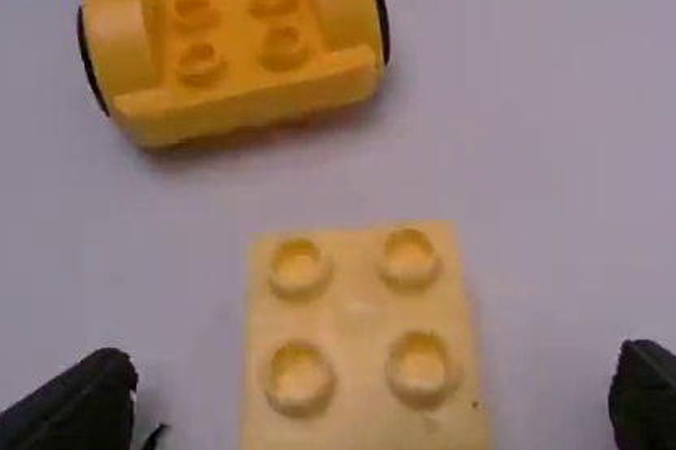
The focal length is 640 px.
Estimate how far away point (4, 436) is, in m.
0.066
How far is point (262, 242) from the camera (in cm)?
9.9
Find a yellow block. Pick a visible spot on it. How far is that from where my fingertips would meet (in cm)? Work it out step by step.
Where the fingertips would meet: at (377, 382), depth ≈ 9.5 cm
Yellow block: at (364, 437), depth ≈ 8.1 cm
Ahead = object depth - fingertip depth = 8.1 - 9.5 = -1.4 cm
Right of the fingertips ≈ -0.2 cm
Down from the fingertips ≈ 0.2 cm
Distance = √(ahead² + right² + down²) = √((-1.4)² + (-0.2)² + 0.2²) = 1.4 cm
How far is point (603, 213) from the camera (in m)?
0.123
